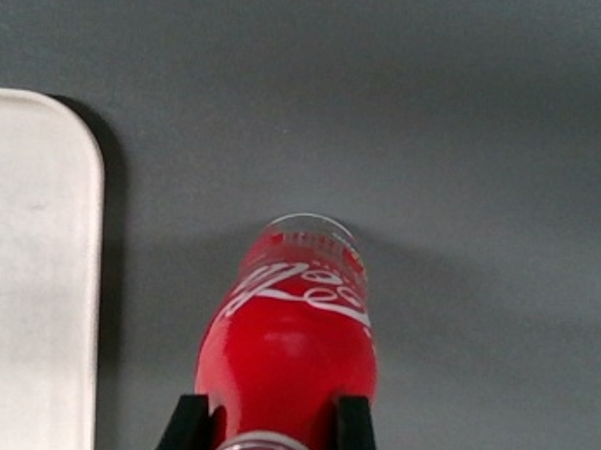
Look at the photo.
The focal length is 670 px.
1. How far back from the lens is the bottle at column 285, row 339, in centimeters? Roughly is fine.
16
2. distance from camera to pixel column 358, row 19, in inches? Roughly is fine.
11
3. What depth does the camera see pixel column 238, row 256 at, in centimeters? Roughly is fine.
29
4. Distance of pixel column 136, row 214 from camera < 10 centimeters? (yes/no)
no
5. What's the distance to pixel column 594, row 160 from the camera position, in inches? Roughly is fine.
11
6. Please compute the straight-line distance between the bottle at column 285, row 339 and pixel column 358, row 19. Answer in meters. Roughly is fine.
0.16
